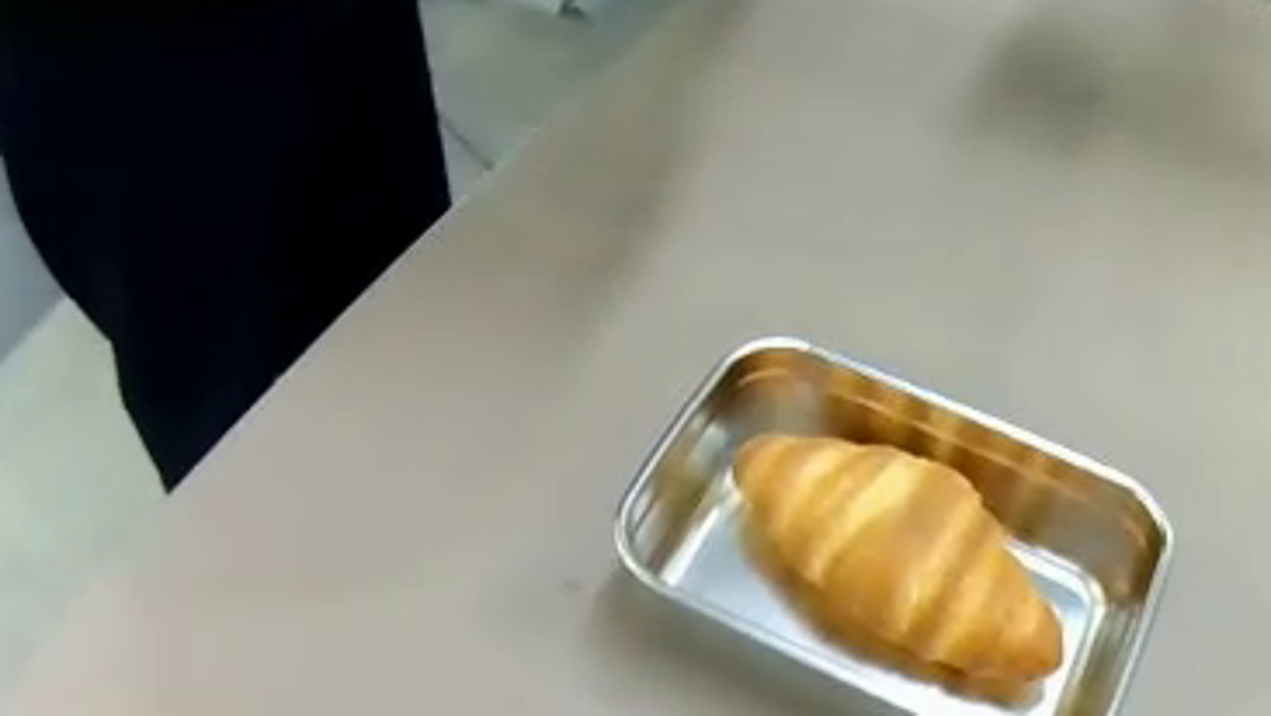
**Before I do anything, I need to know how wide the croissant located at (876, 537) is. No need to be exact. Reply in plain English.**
About 0.08 m, judging by the image.

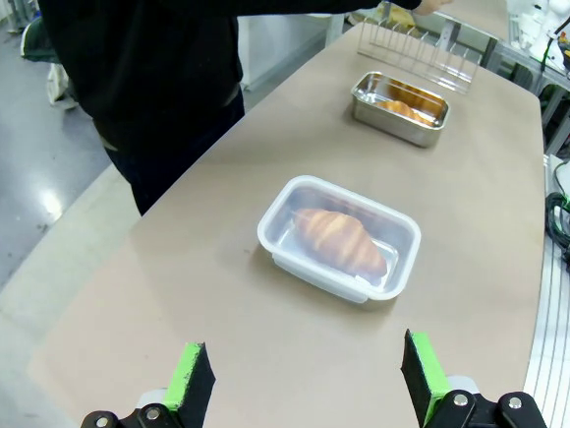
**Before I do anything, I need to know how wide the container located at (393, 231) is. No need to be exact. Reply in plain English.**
About 0.13 m, judging by the image.

